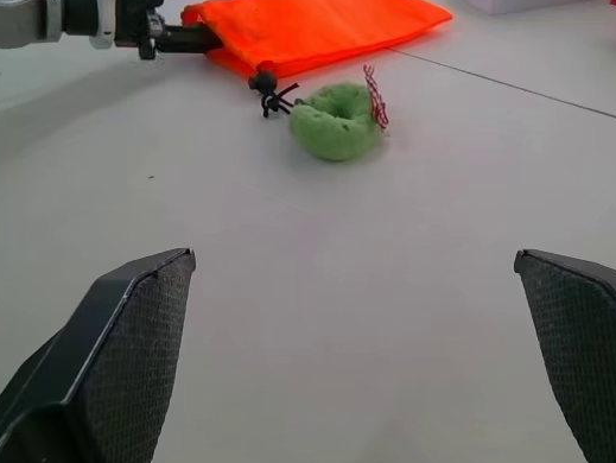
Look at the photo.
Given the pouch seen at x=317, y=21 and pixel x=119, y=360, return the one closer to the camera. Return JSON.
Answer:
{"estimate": "pixel x=119, y=360"}
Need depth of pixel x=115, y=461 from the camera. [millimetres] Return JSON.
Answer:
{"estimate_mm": 63}
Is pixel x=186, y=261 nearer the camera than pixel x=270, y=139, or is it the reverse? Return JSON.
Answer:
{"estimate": "pixel x=186, y=261"}
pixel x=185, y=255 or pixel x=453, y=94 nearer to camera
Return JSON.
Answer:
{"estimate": "pixel x=185, y=255"}
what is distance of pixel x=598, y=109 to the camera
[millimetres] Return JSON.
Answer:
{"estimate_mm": 292}
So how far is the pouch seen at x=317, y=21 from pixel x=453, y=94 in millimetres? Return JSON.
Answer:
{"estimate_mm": 145}
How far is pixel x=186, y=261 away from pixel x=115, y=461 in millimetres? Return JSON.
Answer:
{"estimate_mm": 42}
